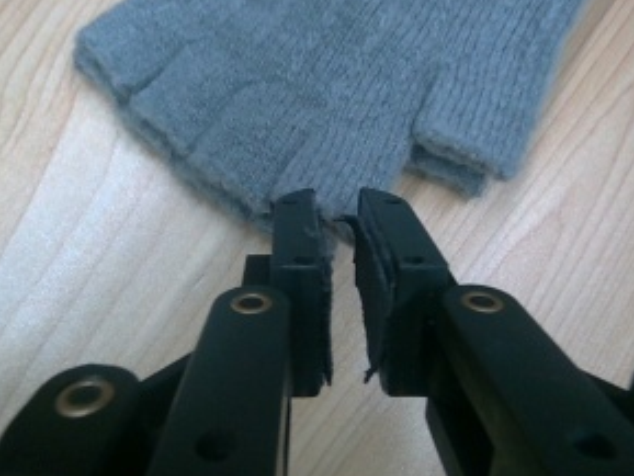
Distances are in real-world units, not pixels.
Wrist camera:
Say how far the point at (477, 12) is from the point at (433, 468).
Just about 0.120 metres.
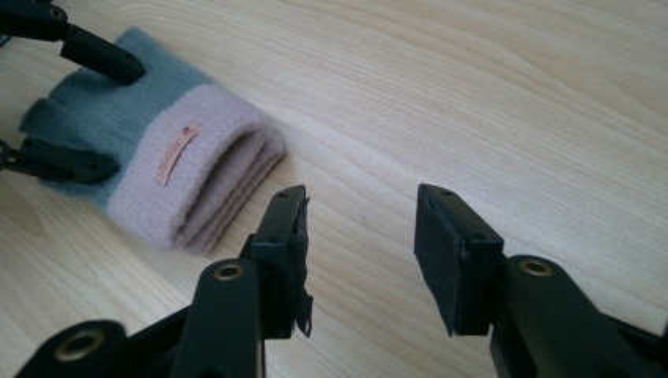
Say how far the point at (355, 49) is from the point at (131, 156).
Just about 0.146 metres.
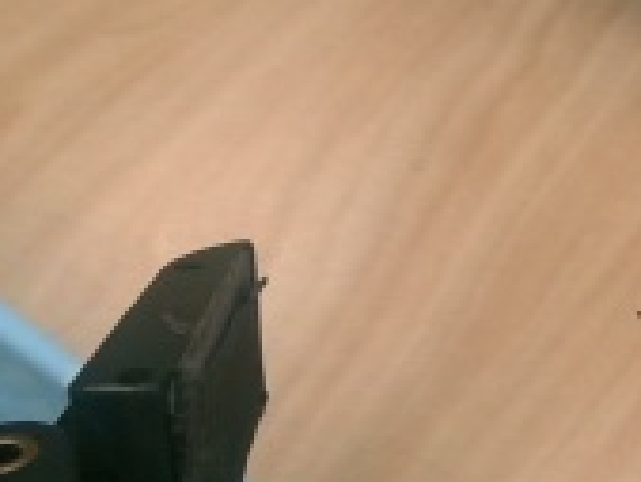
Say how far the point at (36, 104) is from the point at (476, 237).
Just about 0.156 metres.
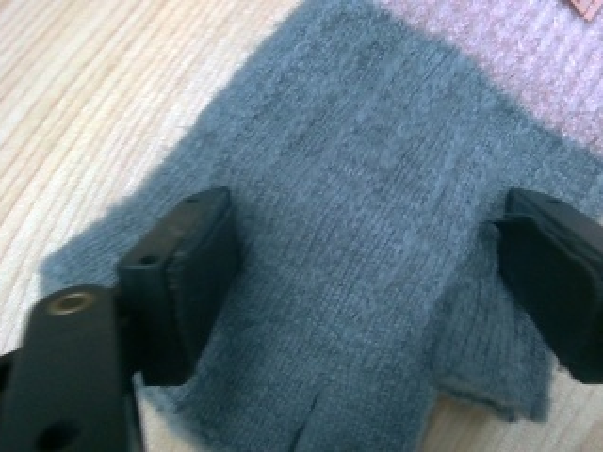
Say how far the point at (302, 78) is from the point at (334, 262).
Just about 0.050 metres.
